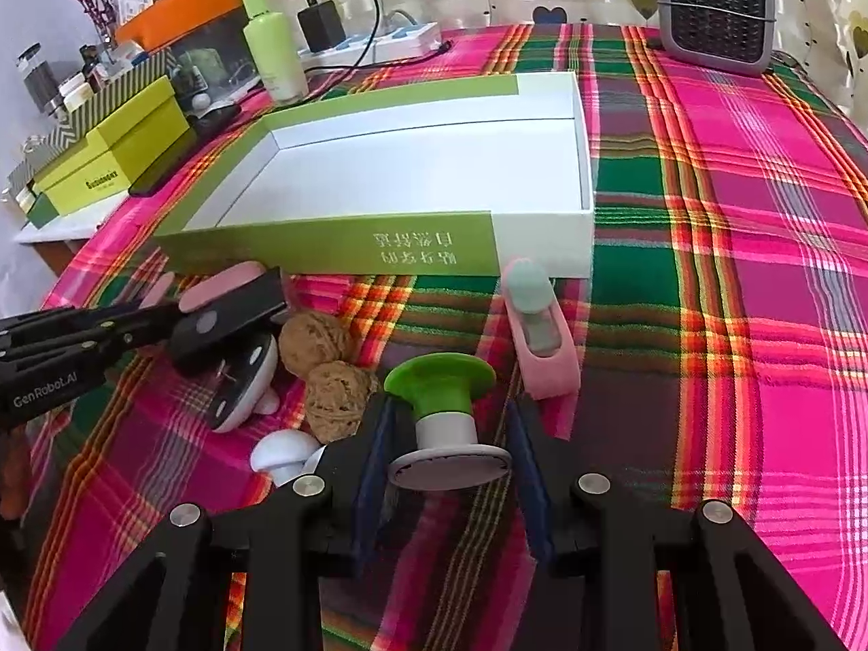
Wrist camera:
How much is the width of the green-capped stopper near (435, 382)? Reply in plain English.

Roughly 1.6 centimetres.

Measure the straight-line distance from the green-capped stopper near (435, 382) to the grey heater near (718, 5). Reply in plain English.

Straight line: 40.0 centimetres.

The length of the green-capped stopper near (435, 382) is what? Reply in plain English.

3.1 centimetres.

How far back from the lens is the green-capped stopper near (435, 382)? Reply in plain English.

The camera is 11.4 centimetres from the green-capped stopper near (435, 382).

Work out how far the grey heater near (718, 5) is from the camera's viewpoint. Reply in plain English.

The camera is 24.2 centimetres from the grey heater near (718, 5).

